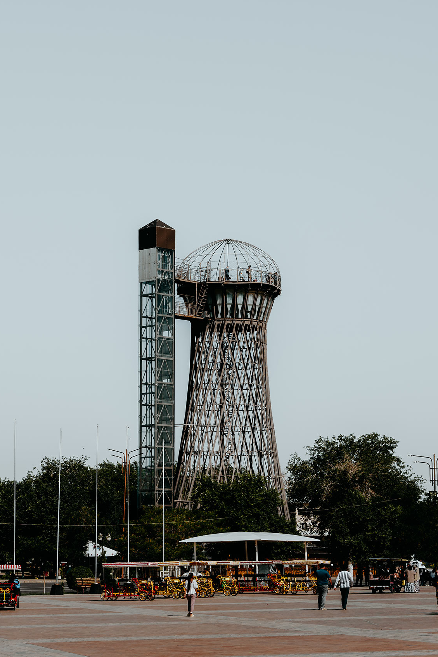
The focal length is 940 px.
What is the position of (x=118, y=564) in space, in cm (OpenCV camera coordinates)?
(-518, 1215, 4833)

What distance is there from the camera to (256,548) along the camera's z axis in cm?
5424

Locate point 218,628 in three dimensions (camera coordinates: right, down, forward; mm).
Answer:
(-11, 8626, 27038)

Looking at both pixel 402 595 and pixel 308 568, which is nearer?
pixel 402 595

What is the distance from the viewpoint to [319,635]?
79.2ft

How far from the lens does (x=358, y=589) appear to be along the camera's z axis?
5665 cm

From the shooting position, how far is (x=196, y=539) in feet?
178

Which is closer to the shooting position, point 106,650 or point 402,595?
point 106,650

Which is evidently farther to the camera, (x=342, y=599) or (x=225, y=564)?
(x=225, y=564)

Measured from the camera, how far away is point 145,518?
236 feet

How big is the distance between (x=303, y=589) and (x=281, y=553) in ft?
63.0

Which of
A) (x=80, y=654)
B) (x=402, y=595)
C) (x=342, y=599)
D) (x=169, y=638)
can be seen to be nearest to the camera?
(x=80, y=654)

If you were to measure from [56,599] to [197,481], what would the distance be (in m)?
30.3

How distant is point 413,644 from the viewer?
70.9 feet

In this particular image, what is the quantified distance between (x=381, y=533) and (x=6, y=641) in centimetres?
4427

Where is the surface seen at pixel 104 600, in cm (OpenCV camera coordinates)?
(-558, 1322, 4570)

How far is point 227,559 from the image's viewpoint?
228ft

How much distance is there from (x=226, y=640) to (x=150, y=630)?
407 cm

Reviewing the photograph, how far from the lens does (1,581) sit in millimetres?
69527

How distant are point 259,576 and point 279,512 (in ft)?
82.7

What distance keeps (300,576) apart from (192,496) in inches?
955

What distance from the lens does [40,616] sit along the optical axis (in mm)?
33702

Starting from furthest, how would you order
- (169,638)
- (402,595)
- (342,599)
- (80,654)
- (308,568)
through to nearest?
(308,568)
(402,595)
(342,599)
(169,638)
(80,654)
